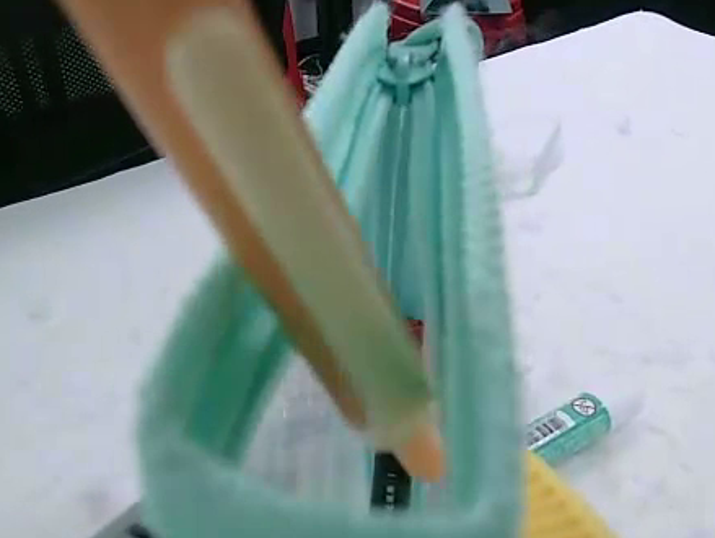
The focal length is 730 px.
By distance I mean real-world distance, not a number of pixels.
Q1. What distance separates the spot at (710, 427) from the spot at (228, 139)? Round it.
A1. 12 inches

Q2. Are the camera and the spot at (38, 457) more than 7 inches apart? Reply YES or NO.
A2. YES

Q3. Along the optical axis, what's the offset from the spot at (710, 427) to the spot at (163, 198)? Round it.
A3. 6 inches

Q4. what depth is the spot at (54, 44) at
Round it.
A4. 22 inches

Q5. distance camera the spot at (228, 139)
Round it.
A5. 3 inches

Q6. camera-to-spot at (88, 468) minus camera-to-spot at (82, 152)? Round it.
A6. -13 inches

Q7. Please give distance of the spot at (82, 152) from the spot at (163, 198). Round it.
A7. 8 inches

